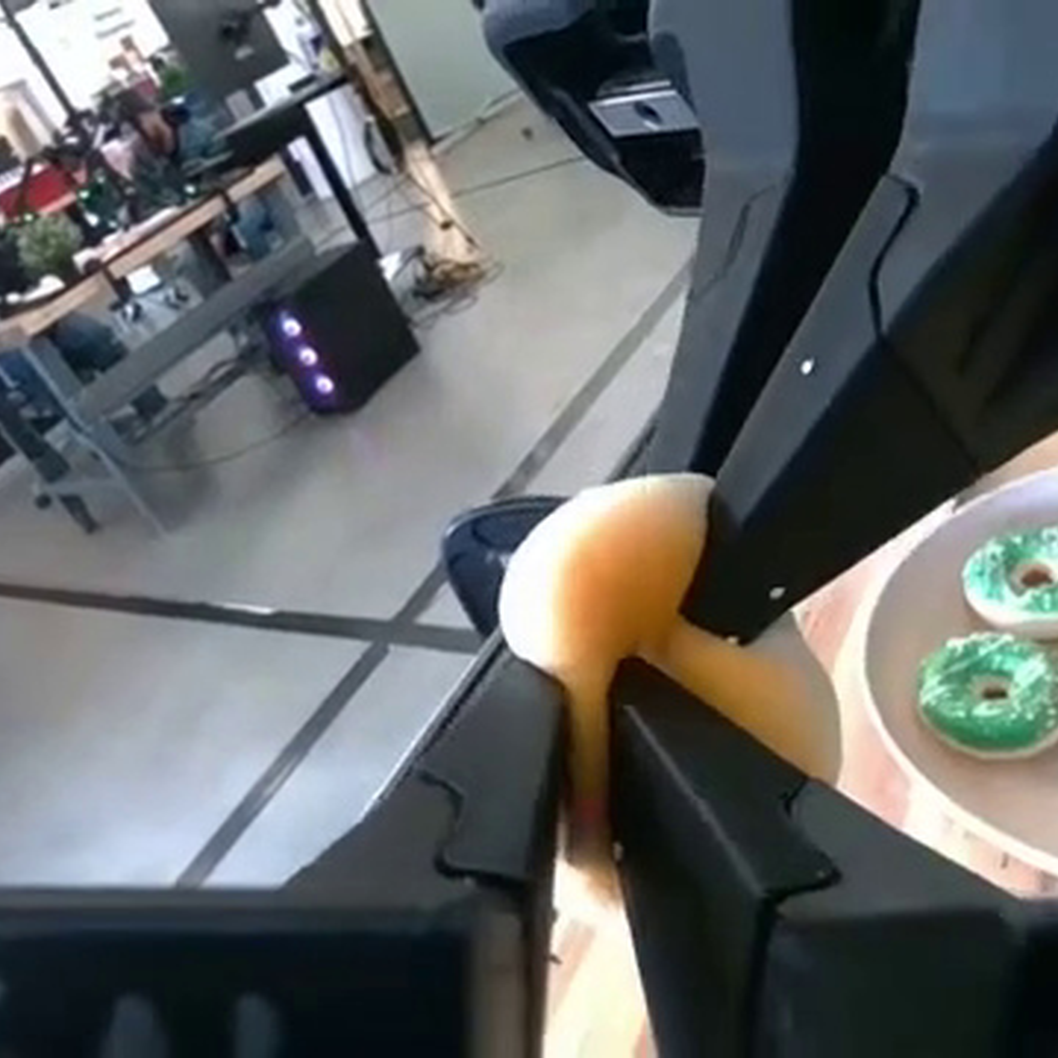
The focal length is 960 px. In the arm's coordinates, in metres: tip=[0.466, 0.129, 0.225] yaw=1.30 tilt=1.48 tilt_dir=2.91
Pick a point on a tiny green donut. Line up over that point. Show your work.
Tiny green donut: at (997, 695)
Spot straight below the gripper: (599, 705)
Offset right in the picture ≈ 0.095 m
Offset up in the picture ≈ 0.177 m
Picture right, in the arm's axes = (cos(yaw), sin(yaw)) = (cos(1.30), sin(1.30)) = (0.267, 0.964)
Picture up, in the arm's axes = (-sin(yaw), cos(yaw)) = (-0.964, 0.267)
Move = offset right * picture right + offset up * picture up = 0.095 * (0.267, 0.964) + 0.177 * (-0.964, 0.267) = (-0.145, 0.139) m
New position = tip + move = (0.466, 0.129) + (-0.145, 0.139) = (0.321, 0.268) m
Distance to move = sqrt((-0.145)^2 + 0.139^2) = 0.201 m
Lined up before moving (within 0.02 m)? 0.201 >= 0.02, so no
